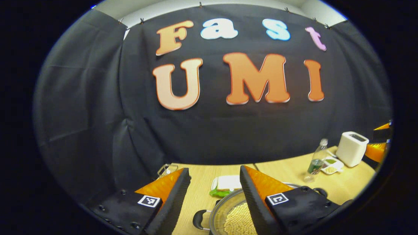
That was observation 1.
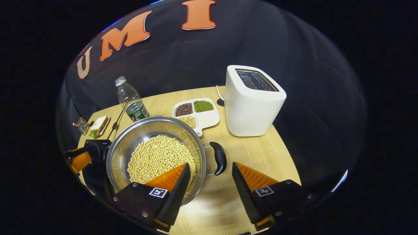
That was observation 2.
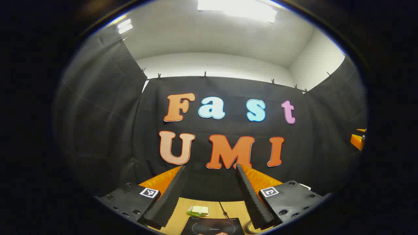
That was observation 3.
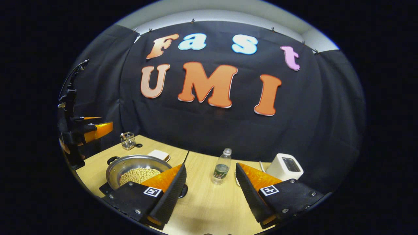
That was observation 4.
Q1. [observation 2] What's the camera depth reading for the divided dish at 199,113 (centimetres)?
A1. Approx. 33.3 cm.

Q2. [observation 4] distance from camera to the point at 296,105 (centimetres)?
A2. Approx. 47.2 cm.

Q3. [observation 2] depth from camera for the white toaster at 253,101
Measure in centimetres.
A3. Approx. 18.0 cm.

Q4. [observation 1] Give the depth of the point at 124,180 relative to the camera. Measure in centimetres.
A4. Approx. 50.5 cm.

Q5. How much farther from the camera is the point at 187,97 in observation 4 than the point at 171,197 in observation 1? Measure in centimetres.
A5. 51.3 cm.

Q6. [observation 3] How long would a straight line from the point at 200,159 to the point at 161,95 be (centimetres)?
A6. Approx. 74.0 cm.

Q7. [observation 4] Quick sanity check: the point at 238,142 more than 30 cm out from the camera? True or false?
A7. True.

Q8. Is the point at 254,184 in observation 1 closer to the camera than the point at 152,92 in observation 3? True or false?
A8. True.

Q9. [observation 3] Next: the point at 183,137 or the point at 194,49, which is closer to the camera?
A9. The point at 183,137.

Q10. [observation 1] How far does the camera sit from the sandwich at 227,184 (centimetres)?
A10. Approx. 44.6 cm.

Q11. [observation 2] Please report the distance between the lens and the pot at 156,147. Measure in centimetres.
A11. Approx. 24.5 cm.

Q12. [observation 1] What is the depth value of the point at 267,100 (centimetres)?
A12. Approx. 55.7 cm.

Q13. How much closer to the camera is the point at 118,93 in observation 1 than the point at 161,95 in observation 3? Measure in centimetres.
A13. 32.5 cm.

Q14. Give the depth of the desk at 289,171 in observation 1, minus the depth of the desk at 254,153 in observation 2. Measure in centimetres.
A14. 24.1 cm.

